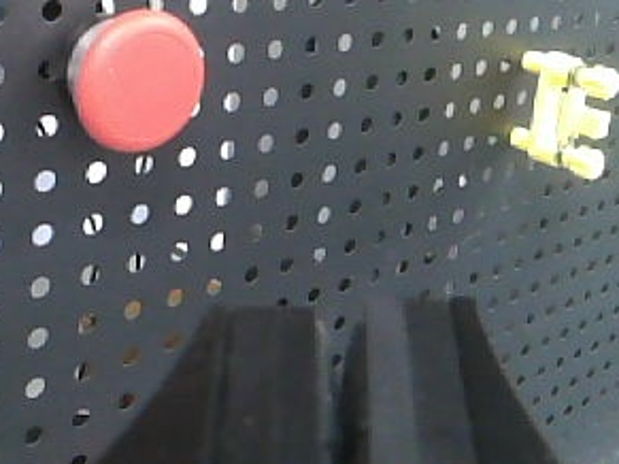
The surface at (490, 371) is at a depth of 10.0 centimetres.
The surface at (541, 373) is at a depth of 52.0 centimetres.
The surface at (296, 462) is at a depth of 8.8 centimetres.
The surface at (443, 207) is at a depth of 41.9 centimetres.
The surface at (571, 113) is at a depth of 39.9 centimetres.
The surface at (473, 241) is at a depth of 44.3 centimetres.
